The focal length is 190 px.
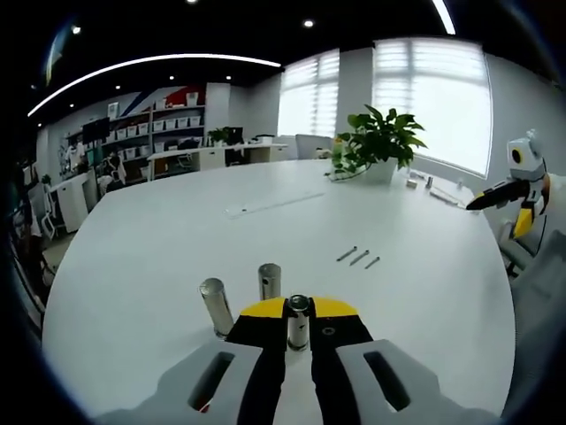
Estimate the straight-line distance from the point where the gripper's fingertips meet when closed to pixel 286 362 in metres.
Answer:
0.07

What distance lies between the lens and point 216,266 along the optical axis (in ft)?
0.78

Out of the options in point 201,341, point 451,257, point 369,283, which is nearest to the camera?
point 201,341

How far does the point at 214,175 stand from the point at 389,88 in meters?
2.58

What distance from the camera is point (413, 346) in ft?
0.42

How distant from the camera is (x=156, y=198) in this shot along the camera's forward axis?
467 millimetres

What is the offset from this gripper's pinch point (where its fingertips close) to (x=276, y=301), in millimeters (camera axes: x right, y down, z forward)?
(-14, -9, -14)

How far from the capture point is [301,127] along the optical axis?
3472 millimetres

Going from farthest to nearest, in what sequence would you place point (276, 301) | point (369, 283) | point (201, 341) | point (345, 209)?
point (345, 209) > point (369, 283) > point (201, 341) > point (276, 301)

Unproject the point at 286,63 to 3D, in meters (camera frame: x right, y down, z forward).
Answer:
(-0.187, -3.489, 3.226)

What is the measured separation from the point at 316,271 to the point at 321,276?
12 mm

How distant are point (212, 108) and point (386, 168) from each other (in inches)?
199.06

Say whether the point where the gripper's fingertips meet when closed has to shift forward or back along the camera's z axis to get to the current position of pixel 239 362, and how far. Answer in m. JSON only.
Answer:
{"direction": "back", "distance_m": 0.067}

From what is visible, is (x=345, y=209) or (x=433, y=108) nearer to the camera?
(x=345, y=209)

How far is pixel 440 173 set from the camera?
172.0 cm

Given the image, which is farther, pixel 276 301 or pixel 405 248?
pixel 405 248

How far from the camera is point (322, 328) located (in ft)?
0.24

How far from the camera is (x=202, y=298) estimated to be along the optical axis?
7.18 inches

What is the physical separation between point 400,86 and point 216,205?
2.73 meters

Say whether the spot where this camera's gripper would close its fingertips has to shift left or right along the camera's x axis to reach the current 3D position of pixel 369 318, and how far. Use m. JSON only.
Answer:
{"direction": "right", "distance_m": 0.078}

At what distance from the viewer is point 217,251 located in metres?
0.27

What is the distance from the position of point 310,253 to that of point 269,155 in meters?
3.02

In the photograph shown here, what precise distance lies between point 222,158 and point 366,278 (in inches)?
108.37

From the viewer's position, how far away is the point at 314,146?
1671mm

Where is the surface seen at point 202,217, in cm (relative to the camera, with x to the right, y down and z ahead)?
(-20.0, 0.2, 37.2)

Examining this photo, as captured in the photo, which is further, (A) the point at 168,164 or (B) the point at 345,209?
(A) the point at 168,164

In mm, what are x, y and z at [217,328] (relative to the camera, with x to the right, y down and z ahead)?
(-71, 104, 140)
